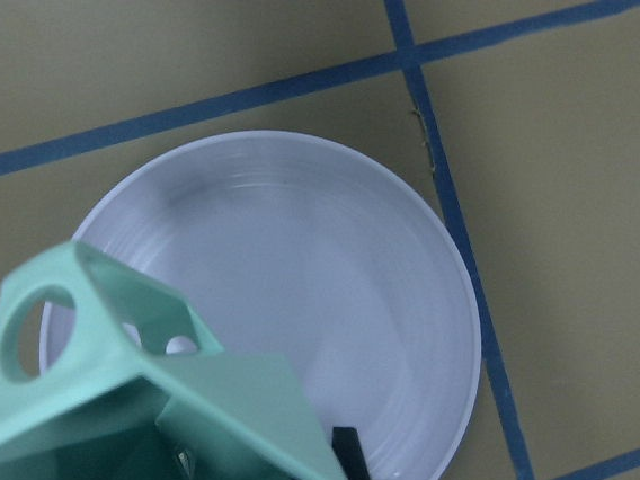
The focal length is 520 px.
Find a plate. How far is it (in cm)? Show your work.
Location: (310, 258)
Opposite edges: (168, 153), (474, 398)
Span in pixels = √((474 - 168)² + (398 - 153)²) = 392 px
Physical span ≈ 18.1 cm
Distance = focal length · physical span / span in pixels = 520 · 18.1 / 392 = 24.0 cm
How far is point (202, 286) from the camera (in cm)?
25.6
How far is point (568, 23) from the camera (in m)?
0.275
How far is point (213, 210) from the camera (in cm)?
25.3
